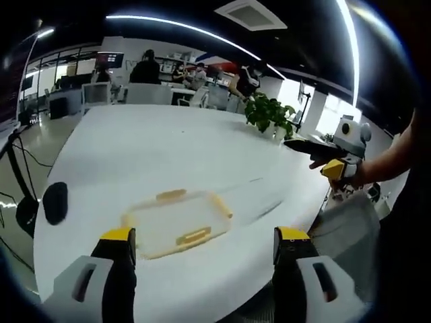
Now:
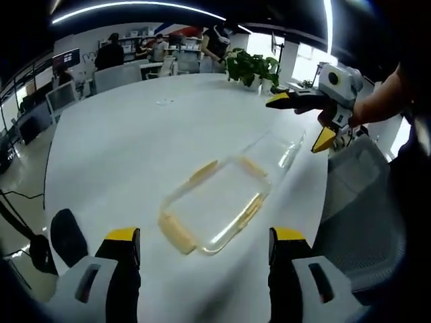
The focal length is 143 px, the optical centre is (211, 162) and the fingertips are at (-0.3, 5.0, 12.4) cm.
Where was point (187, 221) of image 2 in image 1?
[141, 227]
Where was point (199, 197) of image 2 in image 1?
[159, 214]
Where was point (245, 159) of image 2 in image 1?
[216, 197]
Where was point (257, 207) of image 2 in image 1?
[204, 238]
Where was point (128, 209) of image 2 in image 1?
[105, 203]
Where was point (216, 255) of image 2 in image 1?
[150, 260]
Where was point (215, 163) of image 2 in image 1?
[183, 191]
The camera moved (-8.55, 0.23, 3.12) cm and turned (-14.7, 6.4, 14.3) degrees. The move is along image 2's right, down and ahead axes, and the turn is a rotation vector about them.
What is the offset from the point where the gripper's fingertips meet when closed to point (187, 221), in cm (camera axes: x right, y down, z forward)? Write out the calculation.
Same point in image 1: (141, 227)
Lens distortion: too large to triangulate
Estimated depth ≈ 18.6 cm
Right of the camera ≈ -3.3 cm
Down from the camera ≈ 8.2 cm
Offset = (right, down, depth) - fingertips = (-3.3, 8.2, 18.6) - (-0.3, 5.0, 12.4) = (-3.0, 3.2, 6.2) cm
If I closed now, would that point be between the fingertips? no
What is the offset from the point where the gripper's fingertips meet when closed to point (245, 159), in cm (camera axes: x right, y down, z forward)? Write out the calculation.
Same point in image 1: (216, 197)
Lens distortion: small
Without the rotation = (216, 197) rotated by (14.7, -6.4, -14.3) degrees = (204, 160)
Parallax in x = 204 - 245 = -41 px
Pixels from centre = 204 - 211 = -7 px
Depth = (focal length · move right - pixels from centre · move ahead) / parallax = (143 · (-8.55) - (-7) · 3.12) / (-41) = (-1222.65 - (-21.84)) / (-41) = -1200.81 / (-41) = 29.3 cm
Right of the camera ≈ 7.1 cm
Down from the camera ≈ -0.8 cm
Offset = (right, down, depth) - fingertips = (7.1, -0.8, 29.3) - (-0.3, 5.0, 12.4) = (7.4, -5.8, 16.9) cm
If I closed now, would that point be between the fingertips? no
